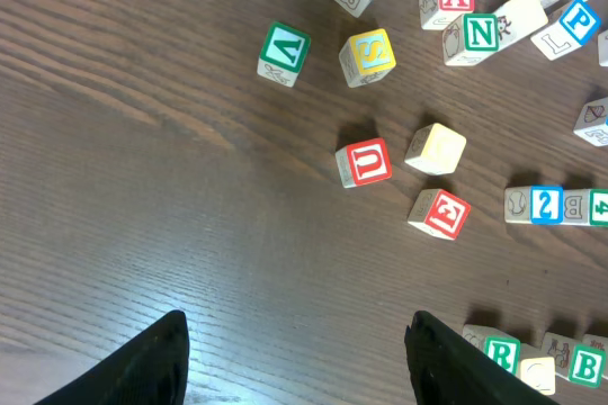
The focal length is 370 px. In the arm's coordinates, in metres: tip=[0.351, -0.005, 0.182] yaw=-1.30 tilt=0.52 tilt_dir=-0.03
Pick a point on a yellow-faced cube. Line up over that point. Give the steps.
Yellow-faced cube: pixel (436, 147)
Spot straight below the gripper: (251, 256)
Gap right in the image ~ 0.135 m
Gap up in the image ~ 0.084 m
Image right, in the arm's axes = (cos(yaw), sin(yaw)) = (cos(-1.30), sin(-1.30)) = (0.267, -0.964)
Image up, in the arm's axes = (-sin(yaw), cos(yaw)) = (0.964, 0.267)
Move = gap right * image right + gap up * image up = 0.135 * (0.267, -0.964) + 0.084 * (0.964, 0.267) = (0.117, -0.108) m
Goal = tip + move = (0.351, -0.005) + (0.117, -0.108) = (0.468, -0.113) m
Distance to move = sqrt(0.117**2 + (-0.108)**2) = 0.159 m
Lined up before moving (within 0.02 m)? 0.159 >= 0.02, so no
